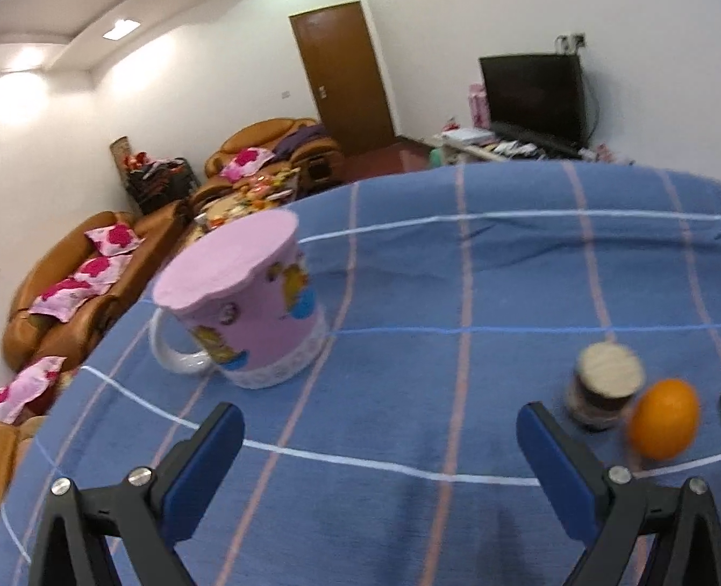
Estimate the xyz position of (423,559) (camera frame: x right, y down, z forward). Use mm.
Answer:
(23, 104, 96)

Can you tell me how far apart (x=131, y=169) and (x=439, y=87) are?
3.417 m

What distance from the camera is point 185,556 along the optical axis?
10.9cm

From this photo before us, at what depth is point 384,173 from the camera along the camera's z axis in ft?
10.299

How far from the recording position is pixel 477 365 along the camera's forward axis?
0.547 ft

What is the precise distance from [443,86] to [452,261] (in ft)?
9.405

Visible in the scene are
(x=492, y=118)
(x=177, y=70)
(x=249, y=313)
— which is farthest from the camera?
(x=177, y=70)

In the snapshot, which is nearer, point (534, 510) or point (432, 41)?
point (534, 510)

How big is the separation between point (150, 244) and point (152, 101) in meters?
2.284

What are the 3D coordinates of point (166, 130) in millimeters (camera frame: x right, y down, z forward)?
(-2424, -2038, 3212)

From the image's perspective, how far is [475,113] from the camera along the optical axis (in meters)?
1.895

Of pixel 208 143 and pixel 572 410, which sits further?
pixel 208 143

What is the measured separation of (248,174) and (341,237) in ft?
9.939

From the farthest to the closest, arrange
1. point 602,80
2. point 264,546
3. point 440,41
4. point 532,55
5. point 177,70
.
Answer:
point 177,70, point 440,41, point 532,55, point 602,80, point 264,546

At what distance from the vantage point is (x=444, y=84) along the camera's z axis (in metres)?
2.363

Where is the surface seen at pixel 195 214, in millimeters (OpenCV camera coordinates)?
(-1578, -765, 2820)

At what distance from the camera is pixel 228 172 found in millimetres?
2944

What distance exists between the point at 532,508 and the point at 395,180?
247mm

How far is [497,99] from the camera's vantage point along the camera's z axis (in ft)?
5.050

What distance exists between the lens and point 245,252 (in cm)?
17.4

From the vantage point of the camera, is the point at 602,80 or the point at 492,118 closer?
the point at 602,80

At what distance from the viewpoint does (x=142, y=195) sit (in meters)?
3.082

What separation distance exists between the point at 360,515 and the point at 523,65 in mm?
1811
